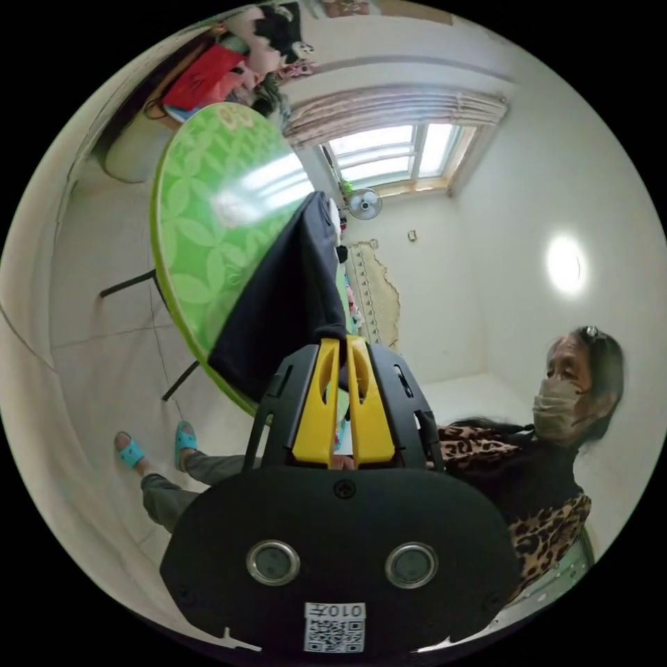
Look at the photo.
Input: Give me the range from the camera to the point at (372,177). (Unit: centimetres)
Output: 268.2cm
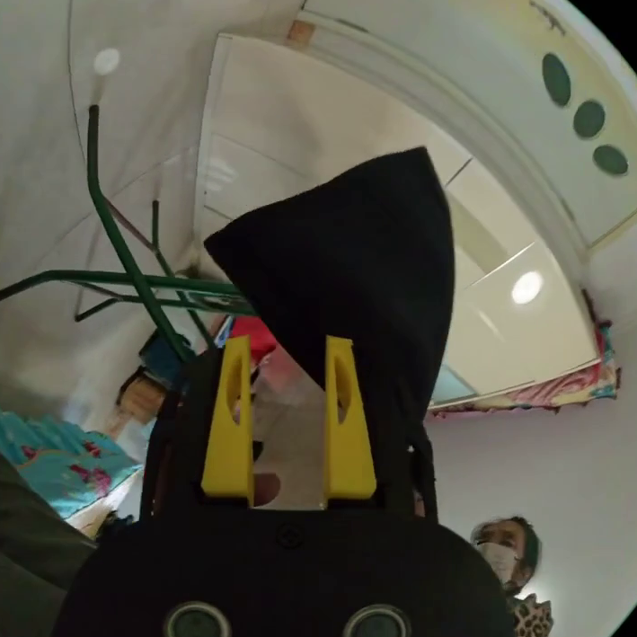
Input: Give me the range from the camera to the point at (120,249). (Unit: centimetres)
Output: 40.5cm
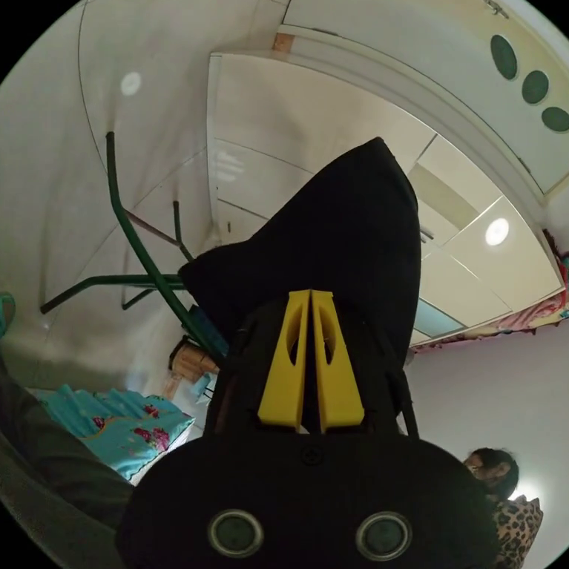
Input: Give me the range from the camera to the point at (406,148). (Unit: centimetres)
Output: 61.1cm
